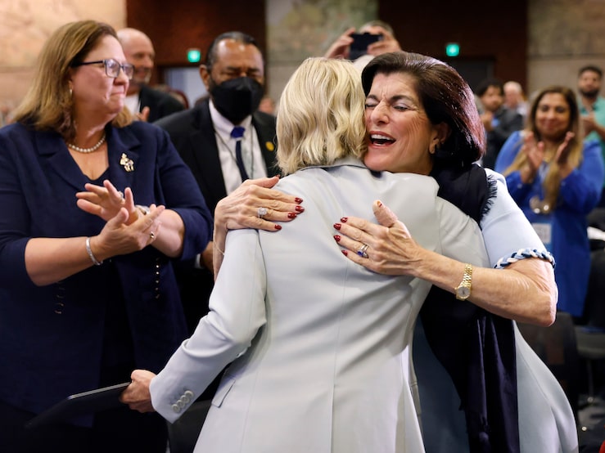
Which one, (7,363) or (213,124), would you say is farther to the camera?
(213,124)

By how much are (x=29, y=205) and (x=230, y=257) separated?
84 centimetres

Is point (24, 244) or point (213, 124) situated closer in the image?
point (24, 244)

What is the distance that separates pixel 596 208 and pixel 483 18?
240 inches

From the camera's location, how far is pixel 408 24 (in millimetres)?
12403

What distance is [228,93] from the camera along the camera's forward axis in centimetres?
325

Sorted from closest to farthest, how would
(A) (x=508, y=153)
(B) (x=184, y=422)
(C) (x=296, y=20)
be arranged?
(B) (x=184, y=422) < (A) (x=508, y=153) < (C) (x=296, y=20)

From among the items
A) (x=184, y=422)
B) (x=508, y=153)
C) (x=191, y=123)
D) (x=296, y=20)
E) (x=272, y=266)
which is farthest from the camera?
(x=296, y=20)

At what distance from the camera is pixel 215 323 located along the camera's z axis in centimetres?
159

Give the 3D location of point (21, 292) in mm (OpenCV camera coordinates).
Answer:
(-793, 186, 2219)

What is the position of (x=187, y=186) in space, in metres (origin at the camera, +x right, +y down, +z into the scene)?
(-0.37, -0.13, 2.55)

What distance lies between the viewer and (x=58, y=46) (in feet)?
7.60

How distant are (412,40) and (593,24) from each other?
2.79m

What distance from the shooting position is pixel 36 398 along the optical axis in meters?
2.18

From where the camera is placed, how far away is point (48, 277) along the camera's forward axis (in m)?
2.13

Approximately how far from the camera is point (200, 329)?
162 cm

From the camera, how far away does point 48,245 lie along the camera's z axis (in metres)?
2.11

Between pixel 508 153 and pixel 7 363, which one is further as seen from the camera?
pixel 508 153

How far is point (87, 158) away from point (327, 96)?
944mm

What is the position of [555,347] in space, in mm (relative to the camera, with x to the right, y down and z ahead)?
(842, 405, 2621)

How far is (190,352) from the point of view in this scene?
1643 mm

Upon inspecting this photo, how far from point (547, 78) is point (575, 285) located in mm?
8836

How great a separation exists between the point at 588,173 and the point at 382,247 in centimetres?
322
